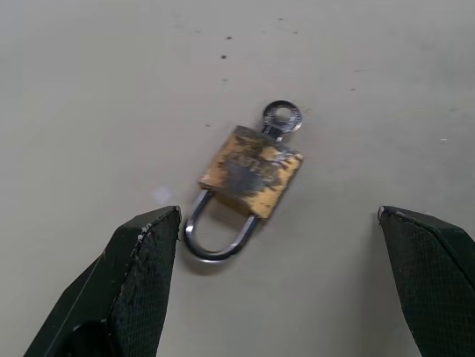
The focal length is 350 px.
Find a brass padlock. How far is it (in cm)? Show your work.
Pixel: (252, 170)
Opposite edges: (195, 255), (296, 106)
Apparent size = √((296 − 195)² + (255 − 106)²) = 180 px
Real size ≈ 5.7 cm
Distance = focal length × real size ÷ apparent size = 350 × 5.7 ÷ 180 = 11.1 cm
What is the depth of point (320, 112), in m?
0.116
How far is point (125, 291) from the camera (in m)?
0.064
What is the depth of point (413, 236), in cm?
8.3
